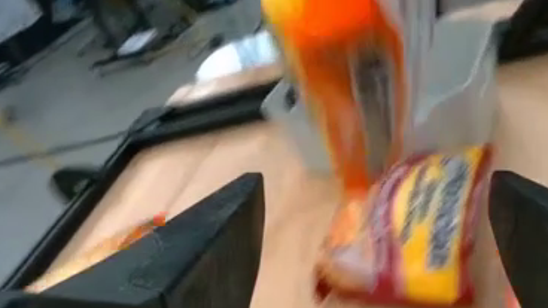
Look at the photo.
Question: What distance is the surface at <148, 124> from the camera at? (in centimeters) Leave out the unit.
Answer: 69.1

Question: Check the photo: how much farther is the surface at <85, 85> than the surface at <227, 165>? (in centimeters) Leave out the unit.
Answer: 385.1

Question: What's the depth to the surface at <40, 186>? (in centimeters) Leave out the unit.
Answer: 298.8

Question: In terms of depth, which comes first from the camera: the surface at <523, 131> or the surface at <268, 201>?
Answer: surface at <523, 131>

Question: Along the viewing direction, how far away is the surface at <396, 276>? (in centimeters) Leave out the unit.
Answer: 29.8

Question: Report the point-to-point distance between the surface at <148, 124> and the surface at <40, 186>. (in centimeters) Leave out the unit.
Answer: 258.3

